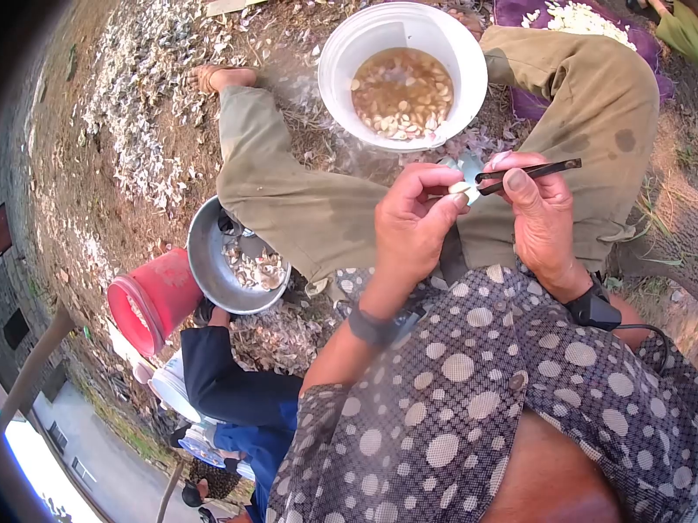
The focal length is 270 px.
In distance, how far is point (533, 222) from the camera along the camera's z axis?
0.20m

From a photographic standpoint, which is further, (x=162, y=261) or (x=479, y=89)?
(x=162, y=261)

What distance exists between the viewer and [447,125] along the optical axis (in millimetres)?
484

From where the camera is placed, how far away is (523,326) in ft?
0.68

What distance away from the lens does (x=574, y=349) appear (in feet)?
0.50

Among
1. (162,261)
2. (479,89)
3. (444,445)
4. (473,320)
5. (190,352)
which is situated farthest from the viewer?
(162,261)

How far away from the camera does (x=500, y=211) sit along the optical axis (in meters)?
0.33

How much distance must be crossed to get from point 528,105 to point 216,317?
1.21m

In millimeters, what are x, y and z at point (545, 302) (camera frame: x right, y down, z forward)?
(212, 44, 233)

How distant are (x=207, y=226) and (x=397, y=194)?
799 millimetres

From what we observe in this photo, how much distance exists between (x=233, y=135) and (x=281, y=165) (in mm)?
157

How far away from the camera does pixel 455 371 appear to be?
0.622 feet

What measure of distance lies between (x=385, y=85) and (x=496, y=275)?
53.5 cm

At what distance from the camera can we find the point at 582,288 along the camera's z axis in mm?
207

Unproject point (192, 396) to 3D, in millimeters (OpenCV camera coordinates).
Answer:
(-460, 372, 601)

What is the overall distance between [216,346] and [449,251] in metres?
0.75

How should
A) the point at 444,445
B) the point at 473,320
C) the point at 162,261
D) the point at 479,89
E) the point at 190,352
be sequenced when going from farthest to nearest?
the point at 162,261
the point at 190,352
the point at 479,89
the point at 473,320
the point at 444,445

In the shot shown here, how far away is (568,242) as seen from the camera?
19.6 centimetres

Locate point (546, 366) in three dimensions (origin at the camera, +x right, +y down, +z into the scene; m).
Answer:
(0.149, 0.082, 0.154)

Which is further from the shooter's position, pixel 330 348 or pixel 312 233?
pixel 312 233

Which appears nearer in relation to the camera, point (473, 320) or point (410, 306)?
point (473, 320)

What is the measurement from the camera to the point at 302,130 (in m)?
0.71

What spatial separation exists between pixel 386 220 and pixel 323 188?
0.20m
